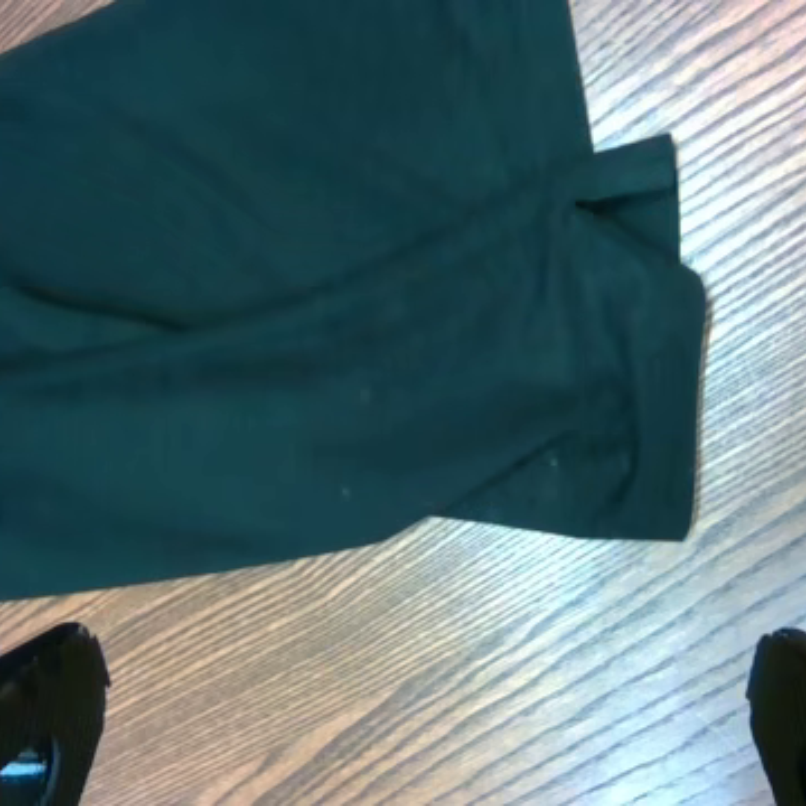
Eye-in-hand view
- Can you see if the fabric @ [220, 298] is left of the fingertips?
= Yes
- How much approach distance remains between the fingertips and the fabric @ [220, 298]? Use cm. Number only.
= 26.3
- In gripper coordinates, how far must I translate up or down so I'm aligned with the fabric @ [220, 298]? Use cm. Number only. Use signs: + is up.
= -2.9
